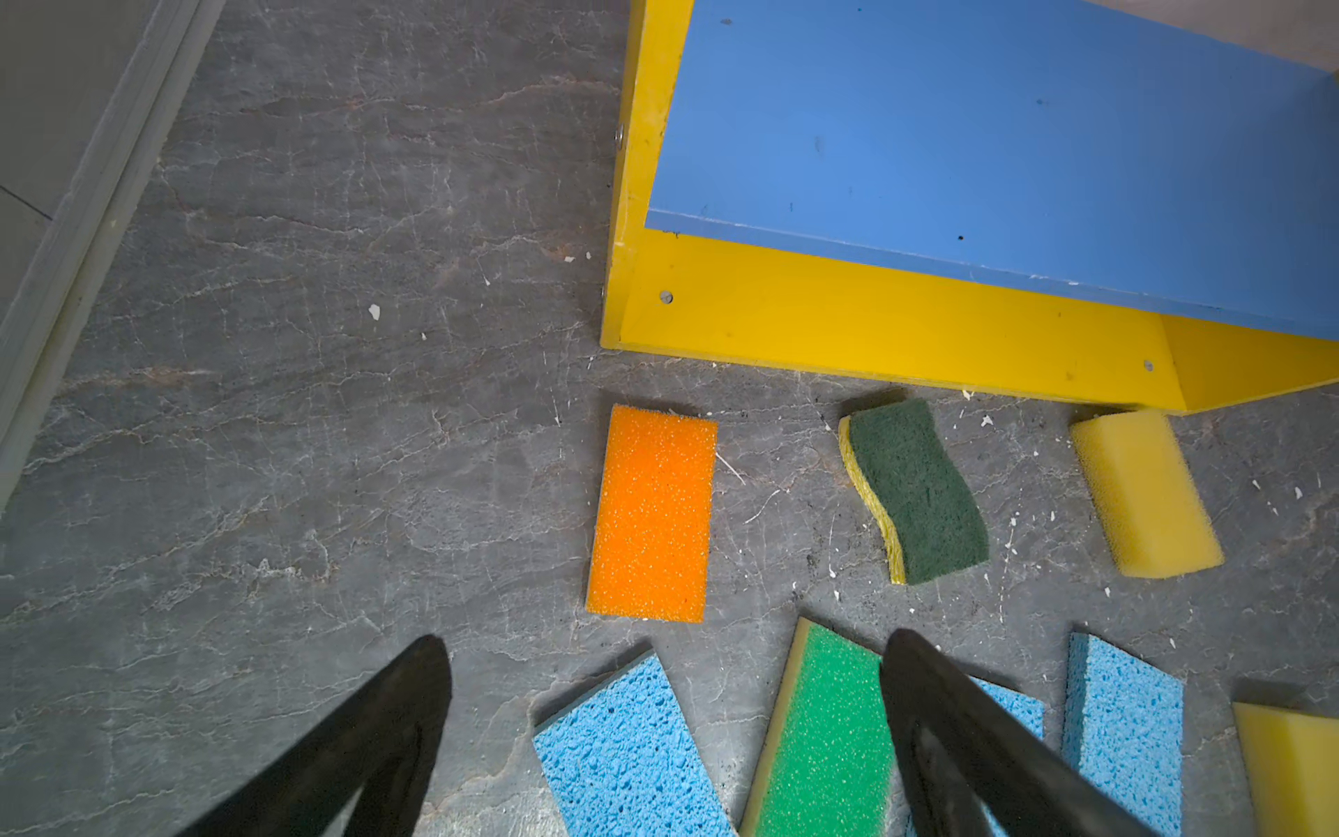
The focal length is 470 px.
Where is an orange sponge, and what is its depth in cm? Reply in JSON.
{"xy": [653, 527], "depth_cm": 27.9}
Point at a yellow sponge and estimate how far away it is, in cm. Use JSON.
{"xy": [1151, 510], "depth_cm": 34.3}
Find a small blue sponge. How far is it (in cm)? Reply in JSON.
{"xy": [1123, 702], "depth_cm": 31.1}
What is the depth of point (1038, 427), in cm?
37.7
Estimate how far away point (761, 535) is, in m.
0.311
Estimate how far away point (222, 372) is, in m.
0.279
